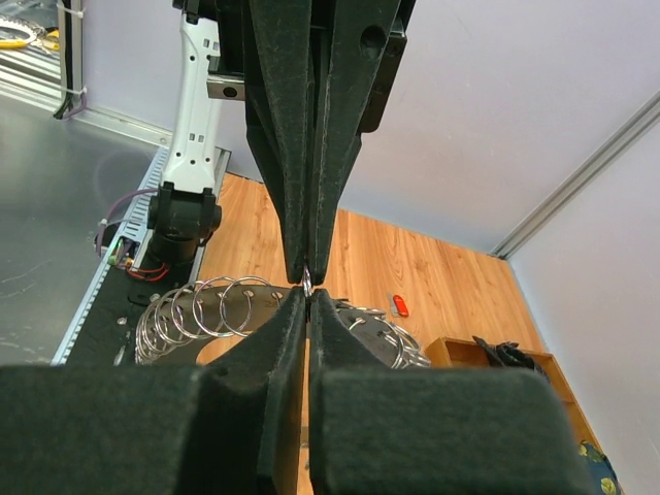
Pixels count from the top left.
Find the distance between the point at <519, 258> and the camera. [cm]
100.5 centimeters.
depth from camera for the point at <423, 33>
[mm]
674 millimeters.
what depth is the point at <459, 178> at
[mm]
890 millimeters.
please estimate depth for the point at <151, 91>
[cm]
73.8 centimeters.
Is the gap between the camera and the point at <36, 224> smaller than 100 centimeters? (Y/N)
Y.
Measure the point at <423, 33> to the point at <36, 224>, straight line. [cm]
66.7 centimeters.
